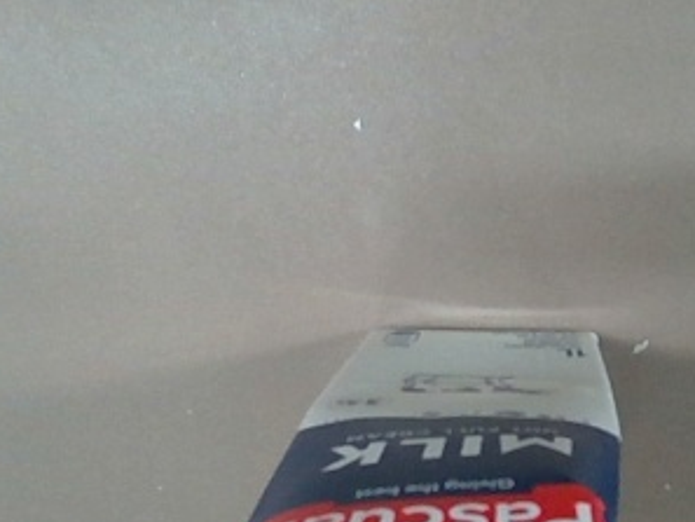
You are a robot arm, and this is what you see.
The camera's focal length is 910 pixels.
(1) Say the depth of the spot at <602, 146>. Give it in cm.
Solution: 28 centimeters.
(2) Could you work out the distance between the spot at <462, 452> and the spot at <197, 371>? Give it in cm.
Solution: 17 centimeters.
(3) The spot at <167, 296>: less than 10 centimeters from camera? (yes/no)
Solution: No.
